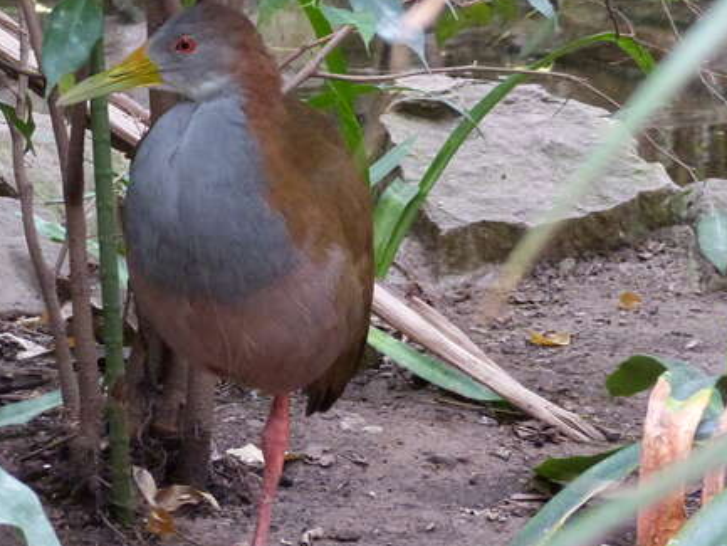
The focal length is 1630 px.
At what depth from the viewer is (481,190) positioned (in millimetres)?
5115

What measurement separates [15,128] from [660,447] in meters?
1.32

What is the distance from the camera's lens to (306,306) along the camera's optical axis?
3166 millimetres

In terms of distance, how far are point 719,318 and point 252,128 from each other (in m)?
1.89

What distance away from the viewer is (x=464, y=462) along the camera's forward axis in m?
3.71

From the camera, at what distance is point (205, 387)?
3.39 m

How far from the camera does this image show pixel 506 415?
13.0 feet

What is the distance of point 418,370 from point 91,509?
39.6 inches

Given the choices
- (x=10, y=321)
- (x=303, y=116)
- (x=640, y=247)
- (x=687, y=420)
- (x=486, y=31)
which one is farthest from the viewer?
(x=486, y=31)

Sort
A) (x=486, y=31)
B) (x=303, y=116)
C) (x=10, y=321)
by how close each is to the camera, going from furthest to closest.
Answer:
(x=486, y=31) > (x=10, y=321) > (x=303, y=116)

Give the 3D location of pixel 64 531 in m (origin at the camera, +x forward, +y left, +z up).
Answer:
(3.19, 0.59, -0.51)

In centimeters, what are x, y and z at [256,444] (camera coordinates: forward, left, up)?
(380, 25, -40)

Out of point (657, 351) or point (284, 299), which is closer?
point (284, 299)

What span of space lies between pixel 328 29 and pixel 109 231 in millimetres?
606

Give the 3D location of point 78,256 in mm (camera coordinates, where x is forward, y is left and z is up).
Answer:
(3064, 540, 31)

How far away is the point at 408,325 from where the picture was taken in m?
3.92

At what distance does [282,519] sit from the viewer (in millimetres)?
3490

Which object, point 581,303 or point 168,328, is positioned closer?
point 168,328

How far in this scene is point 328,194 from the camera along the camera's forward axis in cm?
326

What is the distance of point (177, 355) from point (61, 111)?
1.90 ft

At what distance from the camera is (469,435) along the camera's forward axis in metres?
3.85

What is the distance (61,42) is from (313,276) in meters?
0.84

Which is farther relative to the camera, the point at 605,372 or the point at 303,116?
the point at 605,372
